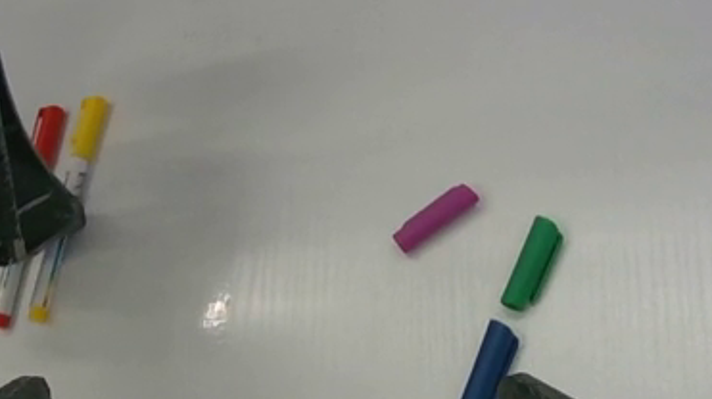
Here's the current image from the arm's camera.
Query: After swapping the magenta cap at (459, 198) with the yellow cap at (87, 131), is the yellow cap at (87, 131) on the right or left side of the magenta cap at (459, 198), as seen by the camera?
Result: right
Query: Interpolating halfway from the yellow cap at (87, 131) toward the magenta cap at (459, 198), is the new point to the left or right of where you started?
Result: right
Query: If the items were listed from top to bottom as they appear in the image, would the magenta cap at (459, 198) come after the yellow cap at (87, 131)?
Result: yes
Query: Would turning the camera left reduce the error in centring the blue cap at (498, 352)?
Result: no
